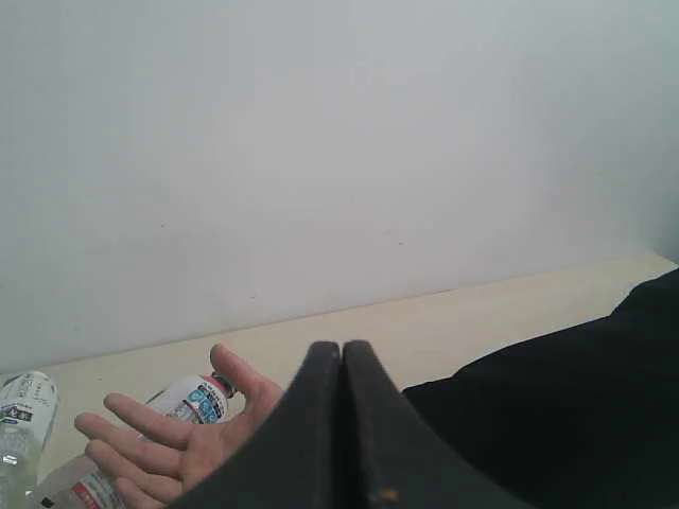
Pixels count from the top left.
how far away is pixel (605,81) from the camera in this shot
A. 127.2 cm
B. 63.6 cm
B
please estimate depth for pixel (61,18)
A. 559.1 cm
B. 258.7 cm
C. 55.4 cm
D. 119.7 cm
C
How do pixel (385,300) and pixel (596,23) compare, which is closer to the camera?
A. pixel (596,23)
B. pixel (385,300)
A
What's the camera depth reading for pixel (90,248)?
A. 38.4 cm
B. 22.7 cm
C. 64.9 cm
C
